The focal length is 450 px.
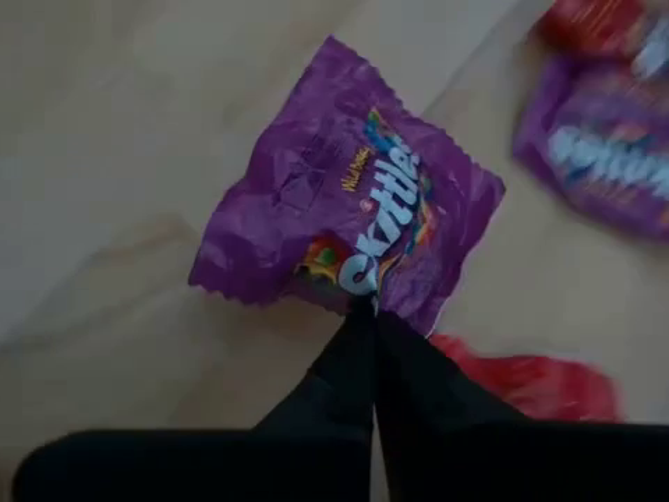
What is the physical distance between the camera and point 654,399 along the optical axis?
164 millimetres

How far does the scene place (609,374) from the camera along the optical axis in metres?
0.162

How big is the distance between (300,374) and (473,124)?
0.381ft

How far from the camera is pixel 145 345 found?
0.120m

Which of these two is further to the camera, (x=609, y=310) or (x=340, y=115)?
(x=609, y=310)

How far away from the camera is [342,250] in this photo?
0.319 feet

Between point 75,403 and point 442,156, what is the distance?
11.2 cm

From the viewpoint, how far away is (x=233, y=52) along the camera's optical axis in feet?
0.512

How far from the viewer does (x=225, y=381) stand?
0.405 feet

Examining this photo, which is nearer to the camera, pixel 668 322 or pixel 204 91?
pixel 204 91

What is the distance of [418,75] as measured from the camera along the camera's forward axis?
17.7 centimetres

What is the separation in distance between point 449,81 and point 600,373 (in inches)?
4.73

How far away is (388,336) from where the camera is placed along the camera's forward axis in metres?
0.089

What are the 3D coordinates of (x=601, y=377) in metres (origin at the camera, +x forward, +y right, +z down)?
(0.154, 0.089, 0.042)

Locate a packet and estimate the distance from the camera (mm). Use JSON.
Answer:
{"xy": [347, 209], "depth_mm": 99}

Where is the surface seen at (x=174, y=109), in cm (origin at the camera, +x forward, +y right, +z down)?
(14.3, -5.1, -4.5)

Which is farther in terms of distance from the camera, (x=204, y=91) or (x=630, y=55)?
(x=630, y=55)

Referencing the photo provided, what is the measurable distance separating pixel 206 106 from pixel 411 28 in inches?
3.64
